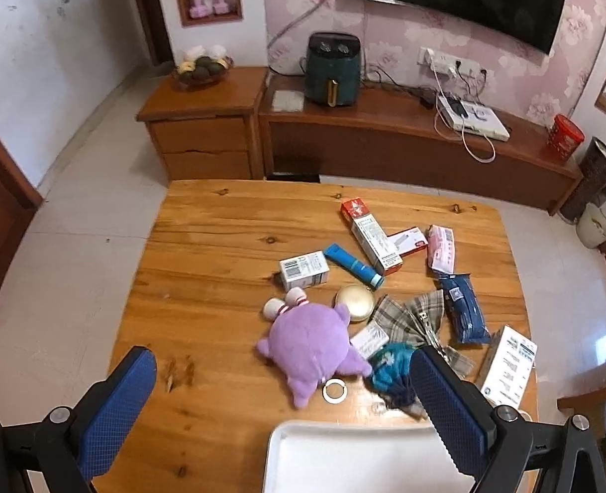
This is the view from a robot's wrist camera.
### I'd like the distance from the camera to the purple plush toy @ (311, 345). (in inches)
13.6 in

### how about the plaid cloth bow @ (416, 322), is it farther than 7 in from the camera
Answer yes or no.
yes

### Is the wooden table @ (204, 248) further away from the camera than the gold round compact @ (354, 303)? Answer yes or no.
yes

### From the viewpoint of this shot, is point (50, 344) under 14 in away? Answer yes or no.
no

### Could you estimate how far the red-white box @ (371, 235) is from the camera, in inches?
18.3 in

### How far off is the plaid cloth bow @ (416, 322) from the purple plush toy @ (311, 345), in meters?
0.155 m

